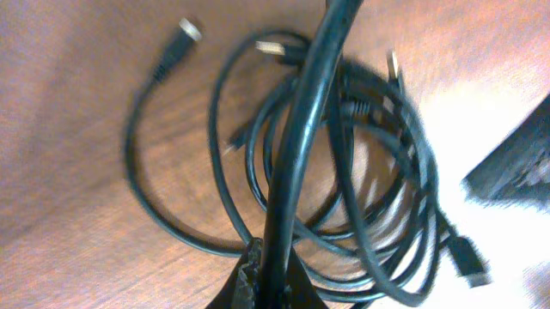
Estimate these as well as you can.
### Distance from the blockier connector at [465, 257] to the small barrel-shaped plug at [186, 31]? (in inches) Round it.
10in

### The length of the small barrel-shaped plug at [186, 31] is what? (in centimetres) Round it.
4cm

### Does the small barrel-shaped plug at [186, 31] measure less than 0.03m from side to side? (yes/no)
yes

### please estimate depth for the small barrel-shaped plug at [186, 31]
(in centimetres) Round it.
19cm

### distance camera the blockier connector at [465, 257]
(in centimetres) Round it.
19cm

